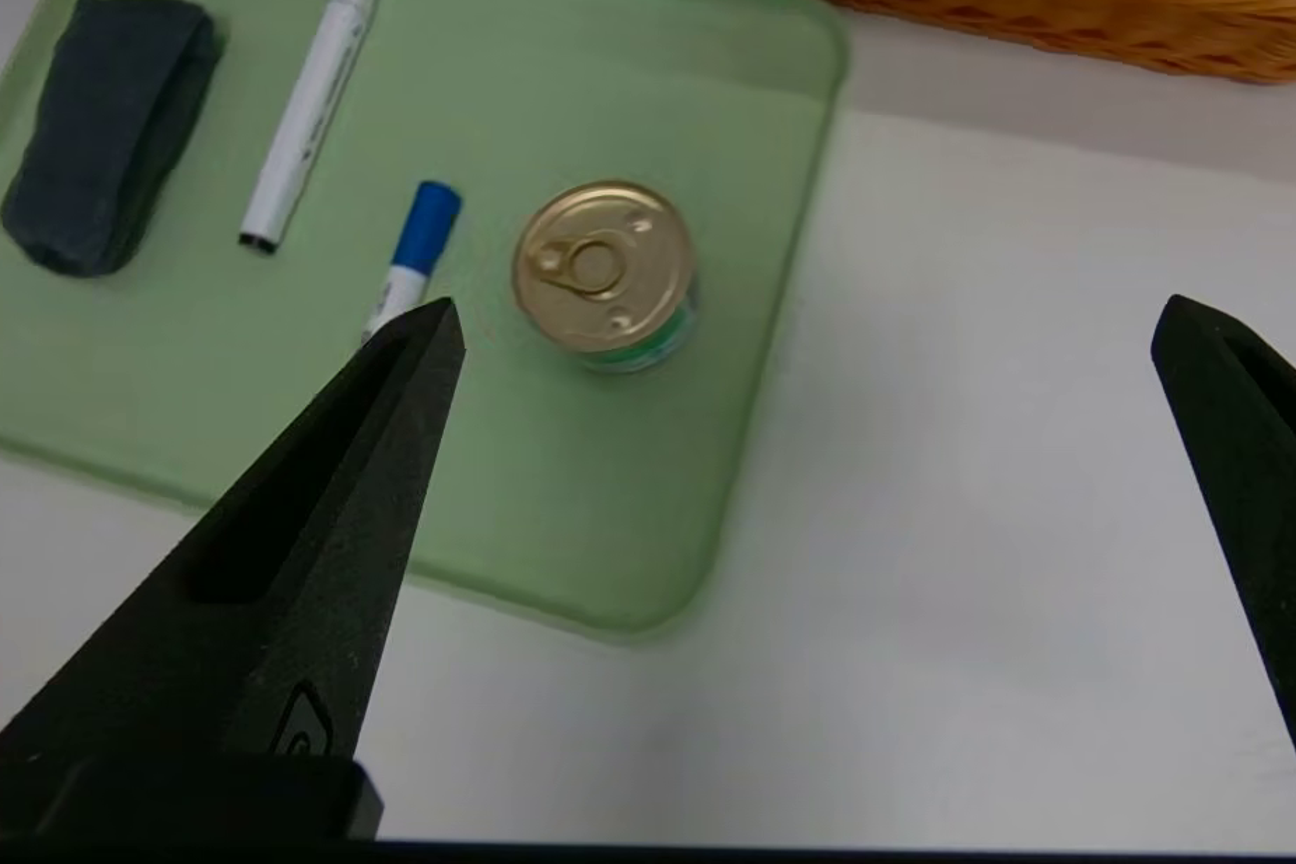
Q1. How about the round gold-lidded tin can, does it exceed 4 cm across? Yes or no?
A1. Yes.

Q2. What's the distance between the round gold-lidded tin can near [603, 252] and the blue-capped marker near [435, 200]? Reply in plain English.
A2. approx 8.6 cm

